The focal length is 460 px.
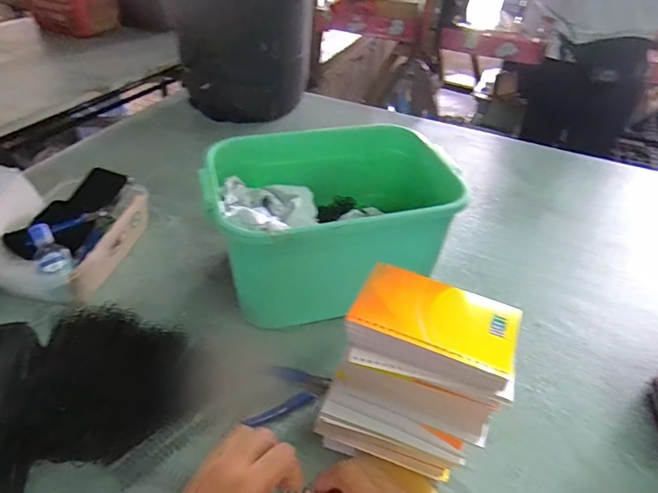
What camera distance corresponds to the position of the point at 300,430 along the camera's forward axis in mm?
532

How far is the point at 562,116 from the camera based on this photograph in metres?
1.818

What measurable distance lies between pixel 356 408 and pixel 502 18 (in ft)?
7.894

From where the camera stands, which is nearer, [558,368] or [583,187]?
[558,368]

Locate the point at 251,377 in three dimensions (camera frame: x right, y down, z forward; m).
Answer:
(-0.097, 0.165, 0.578)

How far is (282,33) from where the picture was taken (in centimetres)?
108.6

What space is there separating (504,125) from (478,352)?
2.119 m

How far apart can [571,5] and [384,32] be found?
781mm

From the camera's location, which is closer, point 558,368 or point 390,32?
point 558,368

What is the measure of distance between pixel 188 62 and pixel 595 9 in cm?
139.6

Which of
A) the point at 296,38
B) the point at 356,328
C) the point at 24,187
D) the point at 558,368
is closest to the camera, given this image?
the point at 356,328

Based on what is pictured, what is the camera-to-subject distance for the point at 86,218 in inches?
28.26

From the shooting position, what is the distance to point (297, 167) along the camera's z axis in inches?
30.78

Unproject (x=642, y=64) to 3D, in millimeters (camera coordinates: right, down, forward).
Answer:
(1146, -667, 1680)

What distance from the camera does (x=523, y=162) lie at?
3.614 ft

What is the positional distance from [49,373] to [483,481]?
0.490m

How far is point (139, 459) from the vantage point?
1.627 ft

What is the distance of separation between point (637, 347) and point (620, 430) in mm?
154

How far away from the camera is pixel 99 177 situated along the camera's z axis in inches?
30.42

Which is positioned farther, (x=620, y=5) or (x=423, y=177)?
(x=620, y=5)

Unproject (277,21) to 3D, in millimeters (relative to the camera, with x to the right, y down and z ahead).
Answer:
(-118, -516, 1055)

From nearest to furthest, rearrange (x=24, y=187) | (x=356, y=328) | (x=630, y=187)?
(x=356, y=328) → (x=24, y=187) → (x=630, y=187)

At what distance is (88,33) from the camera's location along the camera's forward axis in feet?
7.034
